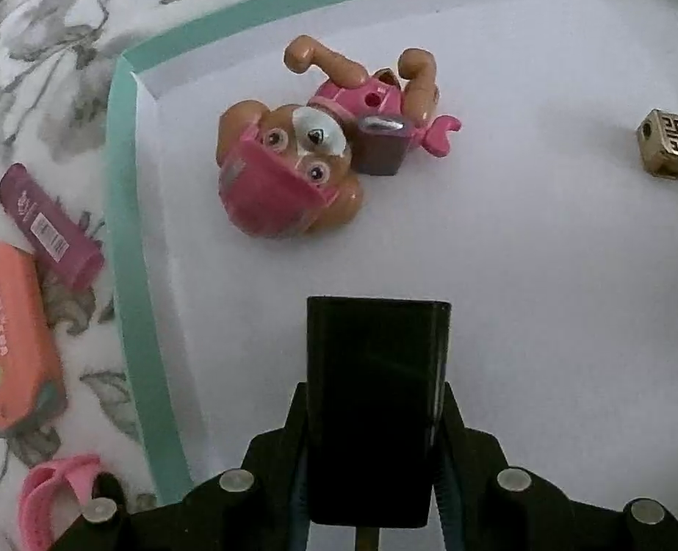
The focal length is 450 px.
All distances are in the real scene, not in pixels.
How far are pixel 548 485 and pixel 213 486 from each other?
62mm

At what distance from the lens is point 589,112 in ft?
0.476

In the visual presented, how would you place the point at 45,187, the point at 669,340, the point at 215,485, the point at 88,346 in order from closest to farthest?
the point at 215,485 → the point at 669,340 → the point at 88,346 → the point at 45,187

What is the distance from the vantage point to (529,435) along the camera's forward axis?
4.72 inches

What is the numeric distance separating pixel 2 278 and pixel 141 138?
0.077 metres

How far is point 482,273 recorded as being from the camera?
134 mm

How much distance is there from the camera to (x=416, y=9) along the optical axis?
16.2 cm

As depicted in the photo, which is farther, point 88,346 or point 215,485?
point 88,346

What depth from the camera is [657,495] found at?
0.108 metres

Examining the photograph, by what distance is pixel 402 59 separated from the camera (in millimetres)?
132

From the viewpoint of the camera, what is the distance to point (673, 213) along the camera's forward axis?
0.430 ft

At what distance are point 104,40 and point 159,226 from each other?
113 mm

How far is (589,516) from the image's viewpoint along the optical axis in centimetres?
6.6

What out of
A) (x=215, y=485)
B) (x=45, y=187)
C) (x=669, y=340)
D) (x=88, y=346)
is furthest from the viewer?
(x=45, y=187)

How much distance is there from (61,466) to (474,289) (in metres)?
0.148

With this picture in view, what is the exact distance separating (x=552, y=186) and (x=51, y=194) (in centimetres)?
20.1

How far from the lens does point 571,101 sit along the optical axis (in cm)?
14.7

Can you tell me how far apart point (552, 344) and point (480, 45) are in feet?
0.385

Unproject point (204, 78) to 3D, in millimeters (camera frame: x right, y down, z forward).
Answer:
(-56, -80, 167)

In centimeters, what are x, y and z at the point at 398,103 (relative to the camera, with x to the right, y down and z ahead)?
(1.7, -5.2, 13.0)

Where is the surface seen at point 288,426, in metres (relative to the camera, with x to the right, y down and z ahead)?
(-0.011, 0.033, 0.096)

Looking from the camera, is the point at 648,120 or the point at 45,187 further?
the point at 45,187

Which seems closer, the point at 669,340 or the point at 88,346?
the point at 669,340
